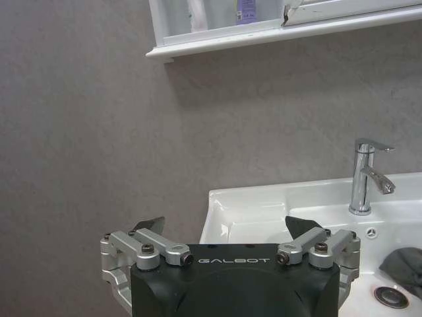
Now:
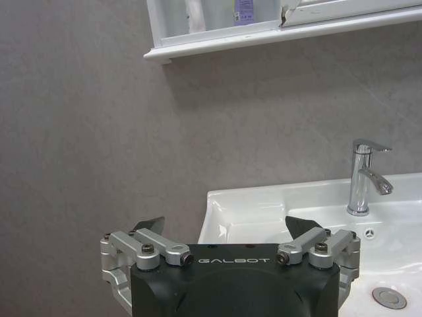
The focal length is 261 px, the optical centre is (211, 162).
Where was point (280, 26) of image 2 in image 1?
[282, 25]
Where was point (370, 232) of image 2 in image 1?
[372, 231]
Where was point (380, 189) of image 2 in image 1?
[382, 188]
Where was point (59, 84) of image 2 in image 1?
[60, 83]
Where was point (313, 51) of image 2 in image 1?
[315, 50]
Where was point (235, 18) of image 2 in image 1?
[237, 17]
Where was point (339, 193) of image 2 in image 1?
[341, 192]
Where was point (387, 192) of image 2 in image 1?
[389, 191]
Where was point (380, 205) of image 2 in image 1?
[382, 205]
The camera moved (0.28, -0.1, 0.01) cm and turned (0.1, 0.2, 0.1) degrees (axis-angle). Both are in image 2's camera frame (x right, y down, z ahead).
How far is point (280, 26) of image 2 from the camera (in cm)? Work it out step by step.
Match in image 1: (282, 25)
Lens distortion: small
Corrected for the turn = (282, 25) rotated by (-0.1, -0.2, -0.1) degrees = (281, 26)
Shift in x = 281 - 280 = 1 px, too small to triangulate
Depth: about 52.7 cm
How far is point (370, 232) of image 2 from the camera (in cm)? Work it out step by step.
Match in image 1: (372, 231)
Lens distortion: small
Corrected for the turn = (372, 231) rotated by (-0.1, -0.2, -0.1) degrees = (371, 231)
Shift in x = 371 - 370 = 1 px, too small to triangulate
Depth: about 61.6 cm
